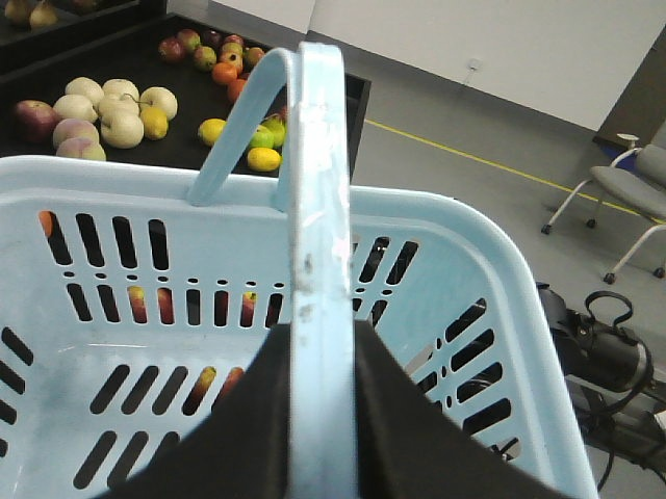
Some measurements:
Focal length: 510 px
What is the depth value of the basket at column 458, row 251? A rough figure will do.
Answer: approximately 27 cm
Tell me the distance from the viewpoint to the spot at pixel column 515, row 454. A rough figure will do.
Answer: approximately 23 cm
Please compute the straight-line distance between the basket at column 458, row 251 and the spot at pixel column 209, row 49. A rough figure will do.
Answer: approximately 144 cm
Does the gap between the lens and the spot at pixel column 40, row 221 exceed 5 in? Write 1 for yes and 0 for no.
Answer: 1
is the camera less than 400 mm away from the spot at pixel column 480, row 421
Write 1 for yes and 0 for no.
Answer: 1
